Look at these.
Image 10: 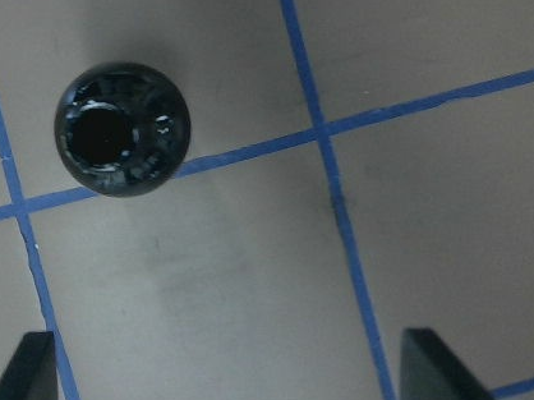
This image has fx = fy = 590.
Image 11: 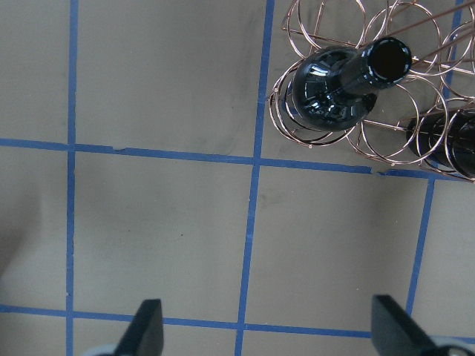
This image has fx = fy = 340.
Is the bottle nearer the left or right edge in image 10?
left
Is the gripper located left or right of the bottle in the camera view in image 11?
left
